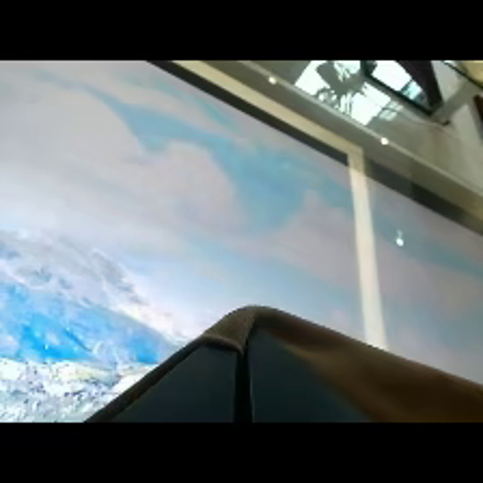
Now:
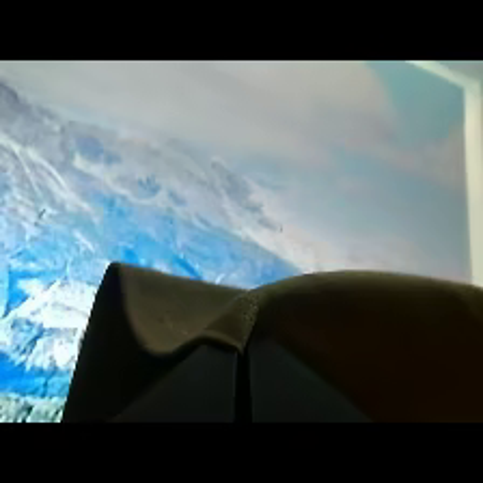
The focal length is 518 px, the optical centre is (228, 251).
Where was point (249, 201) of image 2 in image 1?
[122, 283]
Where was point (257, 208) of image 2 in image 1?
[129, 287]
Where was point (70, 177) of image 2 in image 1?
out of view
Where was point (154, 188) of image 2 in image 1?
[47, 276]
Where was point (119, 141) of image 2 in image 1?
[19, 240]
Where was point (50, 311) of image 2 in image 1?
out of view
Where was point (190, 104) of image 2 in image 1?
[77, 207]
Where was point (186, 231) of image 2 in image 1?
[72, 309]
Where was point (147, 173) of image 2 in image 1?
[41, 265]
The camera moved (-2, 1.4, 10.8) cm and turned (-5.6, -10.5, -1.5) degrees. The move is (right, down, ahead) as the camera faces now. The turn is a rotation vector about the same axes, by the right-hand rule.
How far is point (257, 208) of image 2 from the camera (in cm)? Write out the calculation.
In image 1: (129, 287)
Lens distortion: small
Corrected for the turn = (129, 287) rotated by (5.6, 10.5, 1.5) degrees = (225, 235)
Disparity in x = 225 − 257 = -32 px
Pixels from centre = 225 − 228 = -3 px
Depth = (focal length × move right − pixels from centre × move ahead) / disparity = (518 × (-2) − (-3) × 10.8) / (-32) = (-1036 − (-32.4)) / (-32) = -1003.6 / (-32) = 31.4 cm
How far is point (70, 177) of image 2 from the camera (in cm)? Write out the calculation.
In image 1: out of view, so can't triangulate
Estimated depth ≈ 28.1 cm
